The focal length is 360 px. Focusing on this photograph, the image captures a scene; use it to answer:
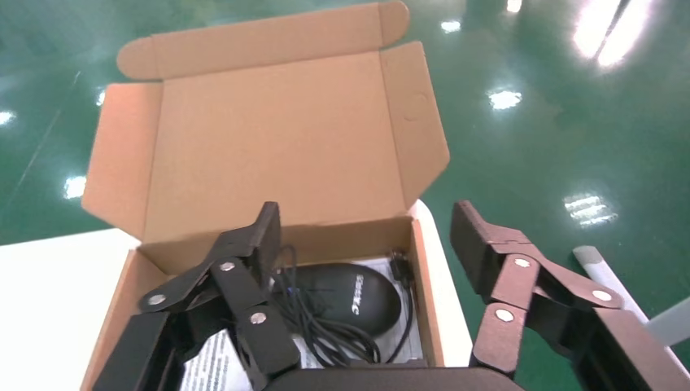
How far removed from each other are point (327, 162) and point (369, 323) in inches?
4.94

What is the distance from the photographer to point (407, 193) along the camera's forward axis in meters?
0.265

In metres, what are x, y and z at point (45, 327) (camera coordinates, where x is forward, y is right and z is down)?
(0.311, -0.267, 0.114)

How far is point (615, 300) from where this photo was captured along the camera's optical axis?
9.0 centimetres

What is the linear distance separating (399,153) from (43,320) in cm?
34.7

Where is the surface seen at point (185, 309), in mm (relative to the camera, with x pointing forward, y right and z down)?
(94, -43, 29)

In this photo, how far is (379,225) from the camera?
27.0cm

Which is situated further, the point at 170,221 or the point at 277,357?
the point at 170,221

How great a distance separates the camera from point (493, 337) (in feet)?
0.256

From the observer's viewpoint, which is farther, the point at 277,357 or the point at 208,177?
the point at 208,177

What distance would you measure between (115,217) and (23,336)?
0.153 meters

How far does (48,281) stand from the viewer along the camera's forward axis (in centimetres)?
33.7

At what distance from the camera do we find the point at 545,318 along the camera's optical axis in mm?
100

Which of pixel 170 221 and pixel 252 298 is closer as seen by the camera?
pixel 252 298

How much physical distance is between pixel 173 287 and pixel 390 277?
0.219 meters

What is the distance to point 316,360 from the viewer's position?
25.2 cm

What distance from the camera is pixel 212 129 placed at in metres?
0.307

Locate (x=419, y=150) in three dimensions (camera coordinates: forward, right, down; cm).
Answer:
(26.1, 5.3, -3.6)

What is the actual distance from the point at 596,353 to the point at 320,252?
23.0 cm

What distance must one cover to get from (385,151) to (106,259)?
0.290 meters

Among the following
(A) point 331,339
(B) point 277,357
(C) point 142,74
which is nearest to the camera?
(B) point 277,357

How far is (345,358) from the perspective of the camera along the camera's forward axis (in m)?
0.243

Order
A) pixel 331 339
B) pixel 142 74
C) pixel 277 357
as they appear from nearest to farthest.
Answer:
pixel 277 357
pixel 331 339
pixel 142 74
